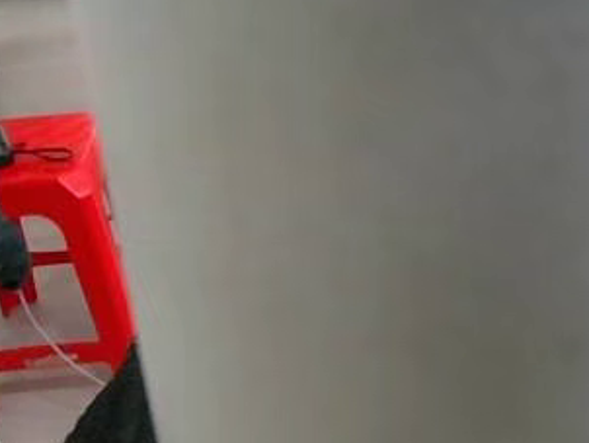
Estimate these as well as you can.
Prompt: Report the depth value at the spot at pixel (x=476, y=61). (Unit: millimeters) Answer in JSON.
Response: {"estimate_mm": 44}

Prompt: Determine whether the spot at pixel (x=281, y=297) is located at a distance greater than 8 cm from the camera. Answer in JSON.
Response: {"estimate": false}

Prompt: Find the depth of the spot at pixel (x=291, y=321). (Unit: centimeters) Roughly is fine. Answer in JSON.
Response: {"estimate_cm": 5}

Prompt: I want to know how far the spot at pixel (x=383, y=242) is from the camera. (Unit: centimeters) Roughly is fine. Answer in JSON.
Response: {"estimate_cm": 5}

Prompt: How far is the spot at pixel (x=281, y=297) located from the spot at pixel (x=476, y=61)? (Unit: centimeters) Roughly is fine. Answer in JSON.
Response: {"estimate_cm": 2}

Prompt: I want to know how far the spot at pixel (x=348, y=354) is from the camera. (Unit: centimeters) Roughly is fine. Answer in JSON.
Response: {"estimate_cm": 5}

